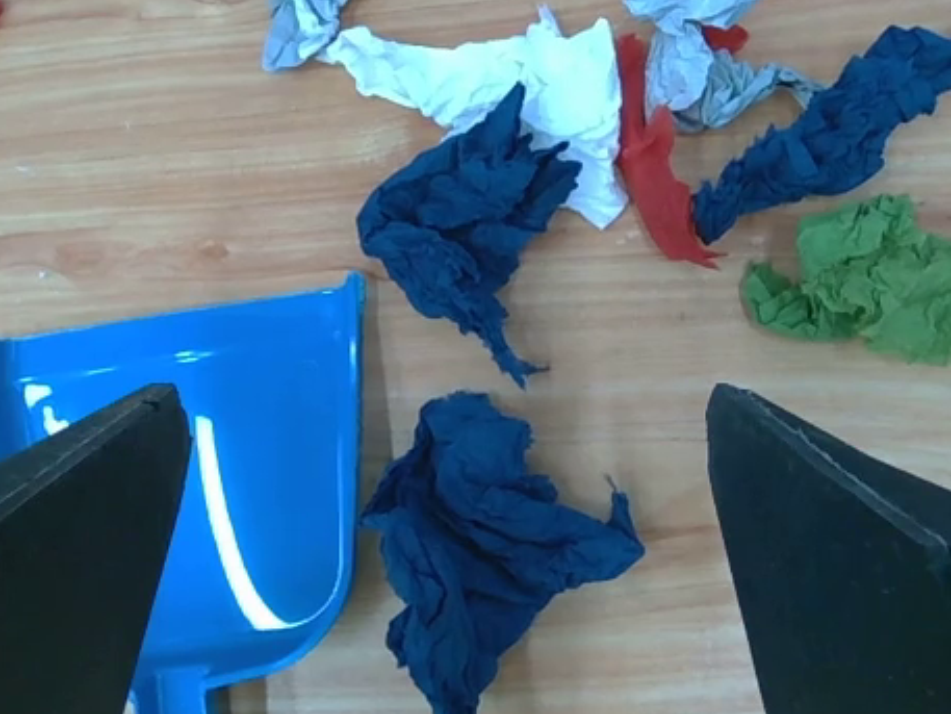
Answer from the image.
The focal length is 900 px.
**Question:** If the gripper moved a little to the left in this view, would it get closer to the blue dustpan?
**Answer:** yes

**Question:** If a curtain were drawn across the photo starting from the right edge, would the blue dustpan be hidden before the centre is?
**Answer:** no

